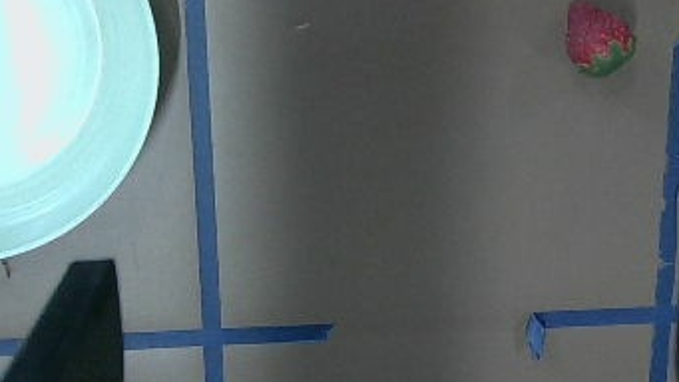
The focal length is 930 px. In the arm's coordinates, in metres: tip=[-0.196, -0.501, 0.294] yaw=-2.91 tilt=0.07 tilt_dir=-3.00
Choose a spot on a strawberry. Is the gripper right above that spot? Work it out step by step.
Strawberry: at (600, 36)
Going straight down, the gripper lands at: (326, 7)
Gap right in the image ≈ 0.125 m
Gap up in the image ≈ -0.012 m
Image right, in the arm's axes = (cos(yaw), sin(yaw)) = (cos(-2.91), sin(-2.91)) = (-0.973, -0.230)
Image up, in the arm's axes = (-sin(yaw), cos(yaw)) = (0.230, -0.973)
Move = gap right × image right + gap up × image up = 0.125 × (-0.973, -0.230) + (-0.012) × (0.230, -0.973) = (-0.124, -0.017) m
Goal = tip + move = (-0.196, -0.501) + (-0.124, -0.017) = (-0.320, -0.518) m
Length of the move = √((-0.124)² + (-0.017)²) = 0.125 m
Lined up (within 0.02 m)? 0.125 ≥ 0.02, so no
